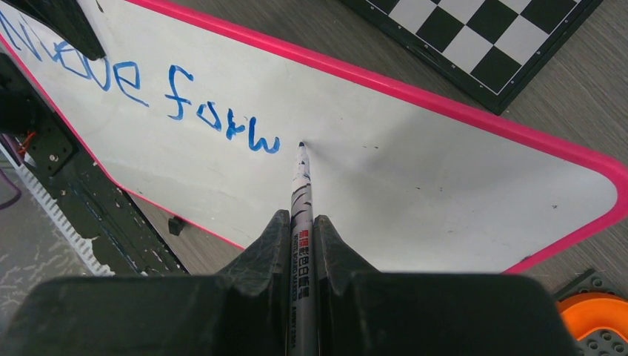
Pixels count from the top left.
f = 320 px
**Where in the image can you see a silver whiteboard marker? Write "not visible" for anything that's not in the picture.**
(301, 201)

